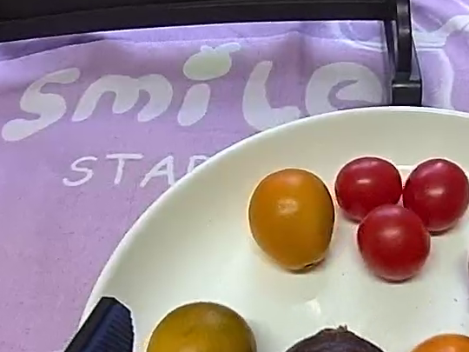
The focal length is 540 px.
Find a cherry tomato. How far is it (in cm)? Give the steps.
Location: (392, 237)
Opposite edges: (371, 212), (416, 272)
Size in the image = √((416 − 371)² + (272 − 212)²) = 75 px
Physical size ≈ 3.2 cm
Distance from the camera = focal length × physical size ÷ size in the image = 540 × 3.2 ÷ 75 = 23.0 cm
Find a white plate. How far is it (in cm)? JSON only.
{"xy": [194, 245], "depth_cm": 22.7}
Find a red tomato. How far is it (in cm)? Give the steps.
Location: (435, 189)
Opposite edges: (414, 169), (462, 216)
Size in the image = √((462 − 414)² + (216 − 169)²) = 67 px
Physical size ≈ 3.0 cm
Distance from the camera = focal length × physical size ÷ size in the image = 540 × 3.0 ÷ 67 = 24.2 cm
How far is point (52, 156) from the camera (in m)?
0.284
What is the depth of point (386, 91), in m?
0.312
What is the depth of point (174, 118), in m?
0.301
